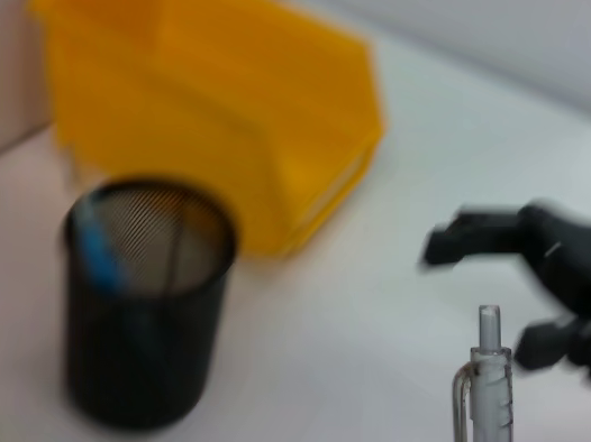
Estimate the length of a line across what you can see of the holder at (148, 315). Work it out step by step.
True size ≈ 7.1 cm
Opposite edges: (66, 307), (222, 304)
Apparent size = √((222 - 66)² + (307 - 304)²) = 156 px
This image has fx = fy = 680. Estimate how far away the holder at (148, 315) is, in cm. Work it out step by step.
Depth = focal length · true size / apparent size = 680 · 7.1 / 156 = 30.9 cm
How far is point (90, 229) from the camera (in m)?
0.315
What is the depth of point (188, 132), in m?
0.420
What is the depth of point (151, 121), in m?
0.432
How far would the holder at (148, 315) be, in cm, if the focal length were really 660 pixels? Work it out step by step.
Depth = focal length · true size / apparent size = 660 · 7.1 / 156 = 30.0 cm
